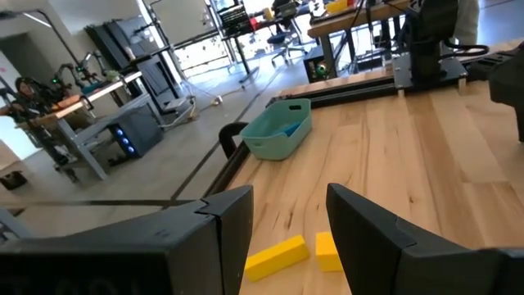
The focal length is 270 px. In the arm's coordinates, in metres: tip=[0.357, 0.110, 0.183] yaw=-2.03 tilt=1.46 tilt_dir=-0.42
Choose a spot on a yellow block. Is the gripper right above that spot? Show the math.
Yellow block: pixel (286, 253)
Going straight down, the gripper lands: below the picture
Gap right in the picture ≈ -0.041 m
Gap up in the picture ≈ 0.126 m
Picture right, in the arm's axes = (cos(yaw), sin(yaw)) = (cos(-2.03), sin(-2.03)) = (-0.443, -0.896)
Picture up, in the arm's axes = (-sin(yaw), cos(yaw)) = (0.896, -0.443)
Move = gap right × picture right + gap up × picture up = -0.041 × (-0.443, -0.896) + 0.126 × (0.896, -0.443) = (0.131, -0.019) m
Target = tip + move = (0.357, 0.110) + (0.131, -0.019) = (0.488, 0.091) m
Length of the move = √(0.131² + (-0.019)²) = 0.132 m
Lined up (within 0.02 m)? 0.132 ≥ 0.02, so no
